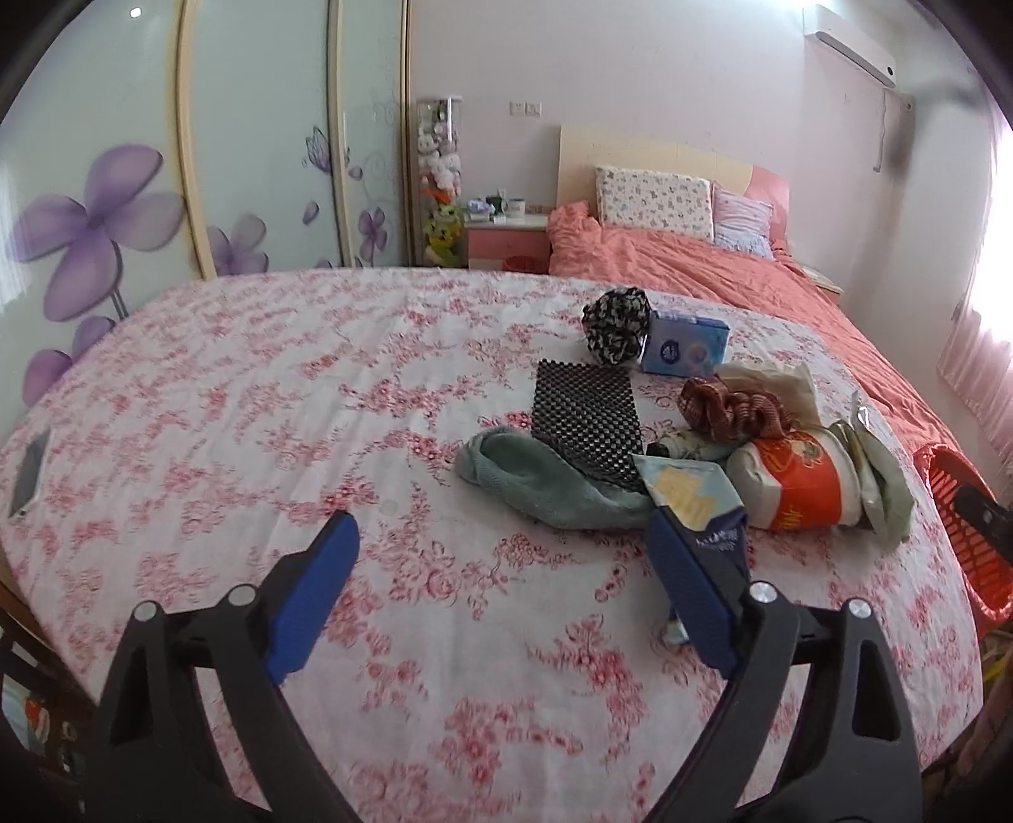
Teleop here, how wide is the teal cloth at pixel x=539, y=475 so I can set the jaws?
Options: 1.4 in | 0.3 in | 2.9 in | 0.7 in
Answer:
1.4 in
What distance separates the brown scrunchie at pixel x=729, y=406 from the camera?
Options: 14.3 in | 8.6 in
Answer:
8.6 in
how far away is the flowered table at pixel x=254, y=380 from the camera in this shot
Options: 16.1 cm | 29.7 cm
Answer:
29.7 cm
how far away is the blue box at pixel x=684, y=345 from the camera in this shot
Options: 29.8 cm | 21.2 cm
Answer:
29.8 cm
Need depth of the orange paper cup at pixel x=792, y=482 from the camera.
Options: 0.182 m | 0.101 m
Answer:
0.182 m
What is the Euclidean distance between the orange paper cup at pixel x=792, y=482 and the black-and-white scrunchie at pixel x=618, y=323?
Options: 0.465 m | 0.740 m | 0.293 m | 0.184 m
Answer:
0.184 m
